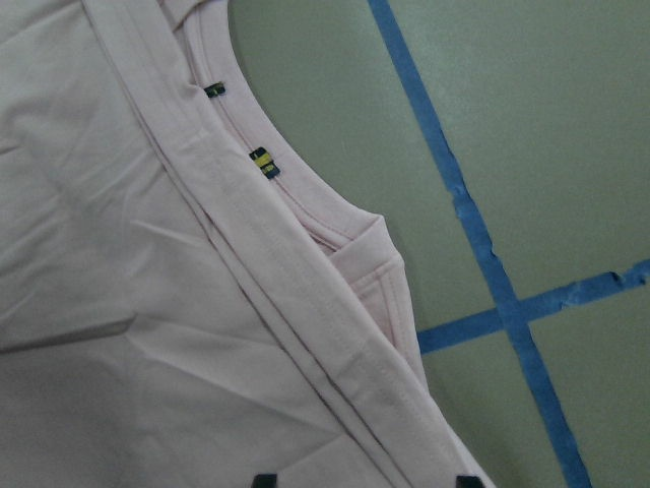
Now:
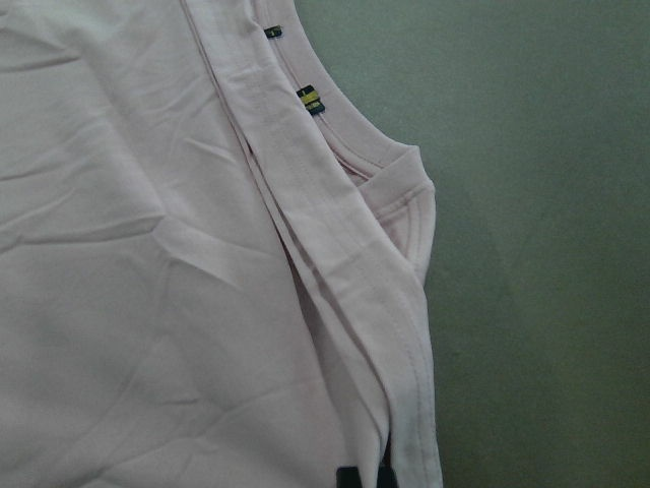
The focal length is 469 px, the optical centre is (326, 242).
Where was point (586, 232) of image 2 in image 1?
out of view
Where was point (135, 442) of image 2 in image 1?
out of view
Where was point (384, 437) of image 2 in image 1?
out of view
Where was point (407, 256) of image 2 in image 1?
moved
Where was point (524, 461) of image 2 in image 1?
out of view
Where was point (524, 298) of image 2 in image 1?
out of view
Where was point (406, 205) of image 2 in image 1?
moved
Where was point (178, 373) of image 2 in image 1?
out of view
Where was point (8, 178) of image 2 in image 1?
out of view
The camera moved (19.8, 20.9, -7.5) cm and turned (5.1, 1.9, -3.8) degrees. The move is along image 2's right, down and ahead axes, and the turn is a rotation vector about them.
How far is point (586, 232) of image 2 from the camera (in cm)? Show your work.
Match in image 1: out of view, so can't triangulate
Estimated depth ≈ 21.5 cm
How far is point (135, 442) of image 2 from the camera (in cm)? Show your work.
Match in image 1: out of view, so can't triangulate
Estimated depth ≈ 18.7 cm
